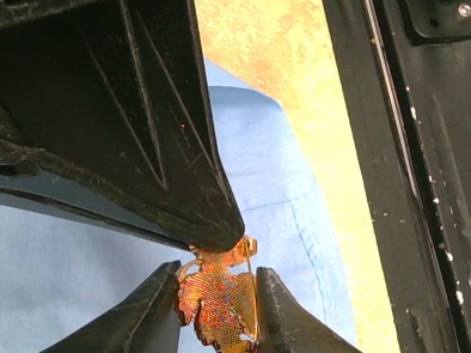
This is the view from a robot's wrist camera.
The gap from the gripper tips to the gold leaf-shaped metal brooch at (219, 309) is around 1.5 centimetres.
